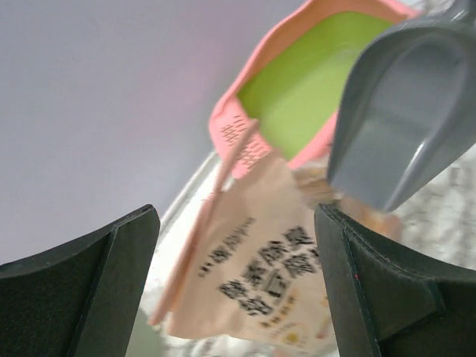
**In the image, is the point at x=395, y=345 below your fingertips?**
yes

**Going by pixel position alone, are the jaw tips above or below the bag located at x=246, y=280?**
above

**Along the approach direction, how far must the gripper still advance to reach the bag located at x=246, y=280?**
2 cm

